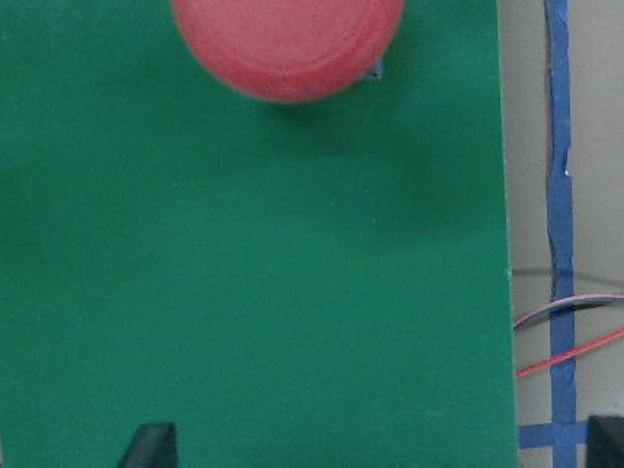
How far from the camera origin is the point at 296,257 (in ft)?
0.622

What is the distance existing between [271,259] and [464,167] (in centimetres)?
5.9

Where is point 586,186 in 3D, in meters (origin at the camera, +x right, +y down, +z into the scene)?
(0.105, -0.018, 0.256)

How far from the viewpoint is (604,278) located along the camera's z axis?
0.263 m

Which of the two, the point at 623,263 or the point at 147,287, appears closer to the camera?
the point at 147,287

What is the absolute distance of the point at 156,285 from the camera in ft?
0.624

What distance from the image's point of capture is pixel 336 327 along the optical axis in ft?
0.635

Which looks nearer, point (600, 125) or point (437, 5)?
point (437, 5)

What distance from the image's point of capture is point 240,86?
141mm

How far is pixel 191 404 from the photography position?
197 millimetres

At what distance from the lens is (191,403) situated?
197 millimetres

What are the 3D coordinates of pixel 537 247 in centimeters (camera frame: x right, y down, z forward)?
(8.7, 0.5, 26.0)

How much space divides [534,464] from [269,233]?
0.165m

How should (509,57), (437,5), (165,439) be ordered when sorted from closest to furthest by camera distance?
(165,439), (437,5), (509,57)

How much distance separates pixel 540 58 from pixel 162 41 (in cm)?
14.4

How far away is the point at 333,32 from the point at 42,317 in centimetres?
11.6

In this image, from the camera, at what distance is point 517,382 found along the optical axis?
10.67 inches

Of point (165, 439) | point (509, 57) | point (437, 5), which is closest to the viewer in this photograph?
point (165, 439)

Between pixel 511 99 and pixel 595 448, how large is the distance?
0.475 ft

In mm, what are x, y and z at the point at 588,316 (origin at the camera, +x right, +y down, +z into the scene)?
(109, 32, 266)

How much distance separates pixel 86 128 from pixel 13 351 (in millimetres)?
66

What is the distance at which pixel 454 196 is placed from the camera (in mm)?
185
